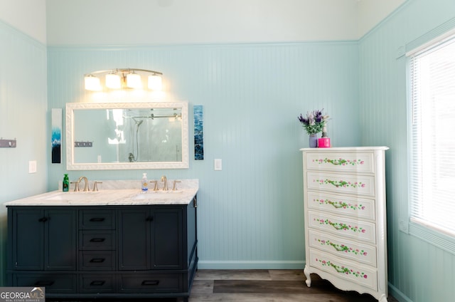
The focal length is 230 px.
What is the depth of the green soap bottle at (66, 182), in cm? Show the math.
Edge pixels: (66, 173), (65, 191)
Physical span ≈ 19.9 cm
Apparent span = √((66 - 65)² + (191 - 173)²) = 18 px
Distance = focal length · physical span / apparent span = 230 · 19.9 / 18 = 254.3 cm
